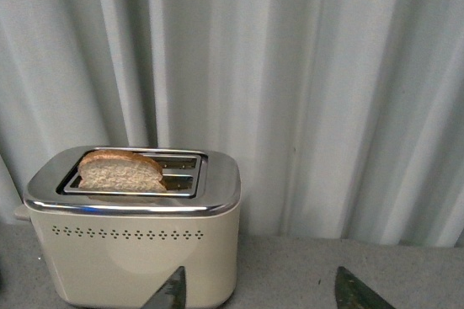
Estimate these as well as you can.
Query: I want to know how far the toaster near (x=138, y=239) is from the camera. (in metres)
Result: 0.376 m.
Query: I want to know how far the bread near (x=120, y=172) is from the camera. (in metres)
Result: 0.369 m.
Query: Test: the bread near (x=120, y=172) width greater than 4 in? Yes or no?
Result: No.
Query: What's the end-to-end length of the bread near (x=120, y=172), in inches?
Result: 3.6 in.
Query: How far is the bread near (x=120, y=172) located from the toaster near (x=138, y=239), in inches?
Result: 3.1 in.
